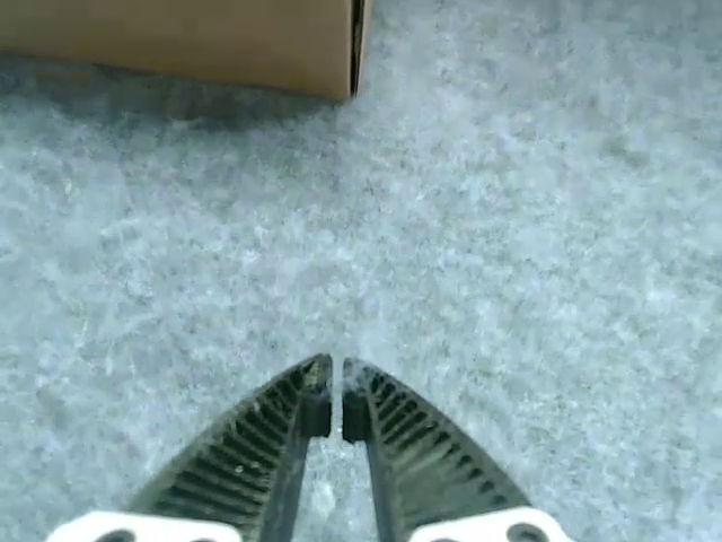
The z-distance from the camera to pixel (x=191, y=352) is 6.3 inches.
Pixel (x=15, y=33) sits 7.3 inches from the camera.
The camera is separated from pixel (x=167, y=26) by 6.8 inches.
